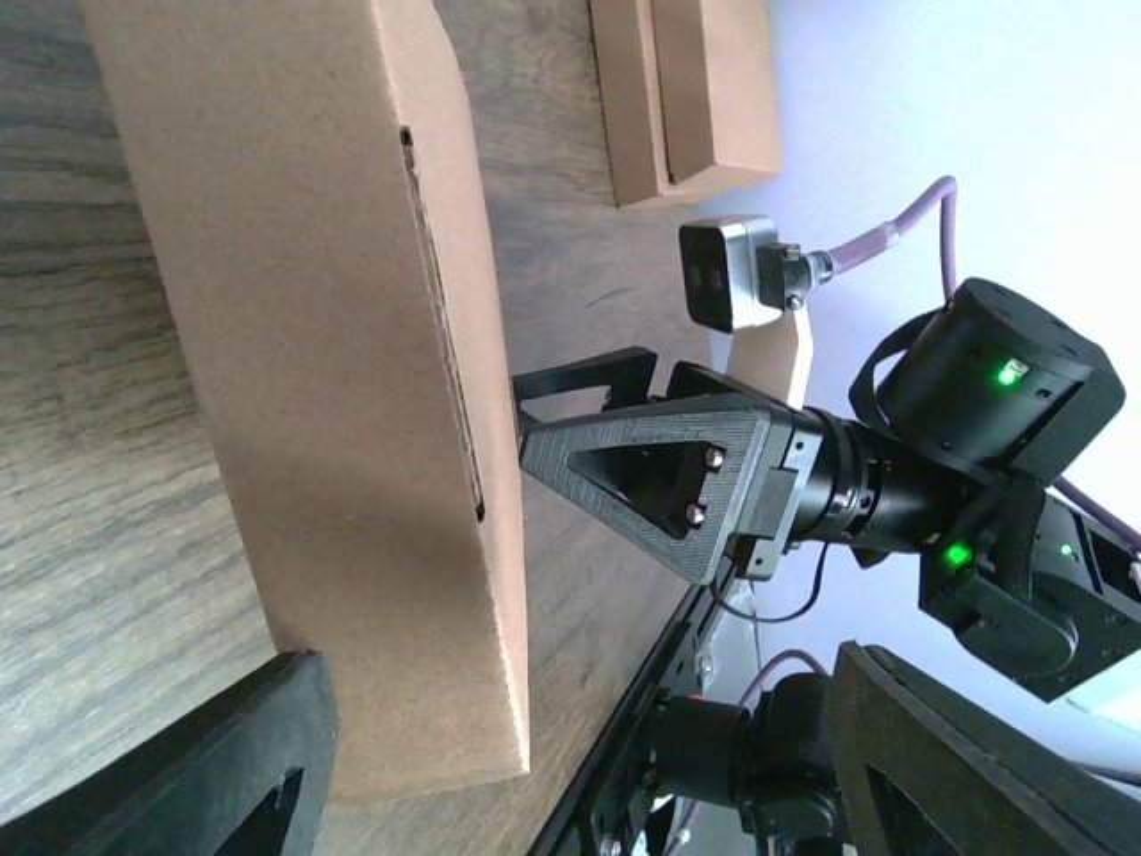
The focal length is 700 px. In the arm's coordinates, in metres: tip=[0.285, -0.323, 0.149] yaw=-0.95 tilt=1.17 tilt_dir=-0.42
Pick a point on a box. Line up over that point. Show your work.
Box: at (303, 164)
Where the gripper would land: (489, 675)
Offset right in the image: about -0.028 m
Offset up in the image: about 0.067 m
Image right, in the arm's axes = (cos(yaw), sin(yaw)) = (cos(-0.95), sin(-0.95)) = (0.582, -0.813)
Image up, in the arm's axes = (-sin(yaw), cos(yaw)) = (0.813, 0.582)
Move = offset right * image right + offset up * image up = -0.028 * (0.582, -0.813) + 0.067 * (0.813, 0.582) = (0.038, 0.062) m
New position = tip + move = (0.285, -0.323) + (0.038, 0.062) = (0.323, -0.261) m
Distance to move = sqrt(0.038^2 + 0.062^2) = 0.073 m
Lined up before the move (within 0.02 m)? 0.073 >= 0.02, so no
